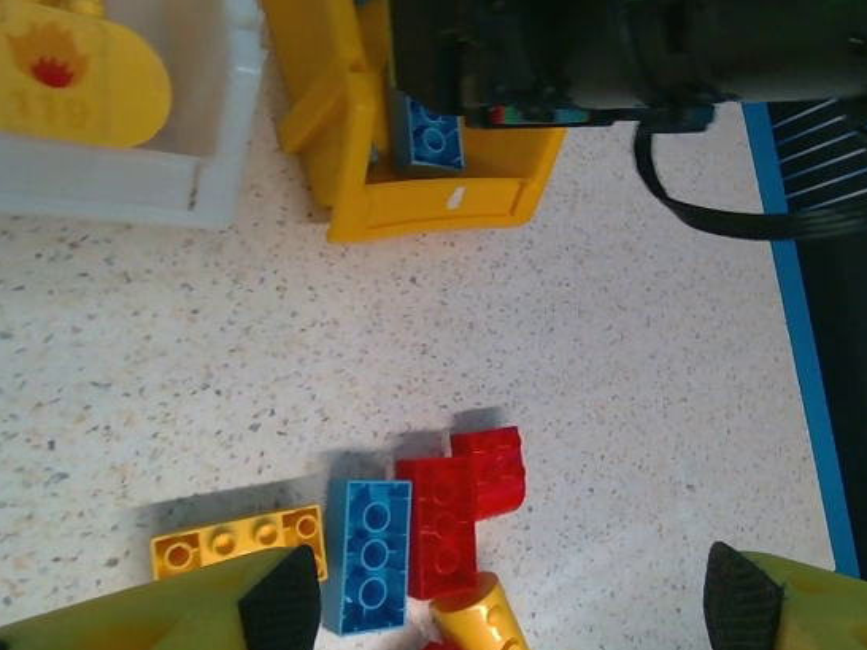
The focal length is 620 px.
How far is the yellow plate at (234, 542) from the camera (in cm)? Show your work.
Actual size ≈ 6.4 cm
Opposite edges: (151, 542), (324, 542)
Size in pixels = 324 - 151 = 173 px
Depth = focal length × actual size / size in pixels = 620 × 6.4 / 173 = 22.9 cm
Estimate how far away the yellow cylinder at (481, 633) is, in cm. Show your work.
Actual size ≈ 3.0 cm
Opposite edges: (457, 646), (514, 617)
Size in pixels = √((514 - 457)² + (646 - 617)²) = 64 px
Depth = focal length × actual size / size in pixels = 620 × 3.0 / 64 = 29.1 cm
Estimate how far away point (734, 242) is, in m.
0.534
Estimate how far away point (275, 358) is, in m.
0.276
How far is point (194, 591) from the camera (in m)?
0.073
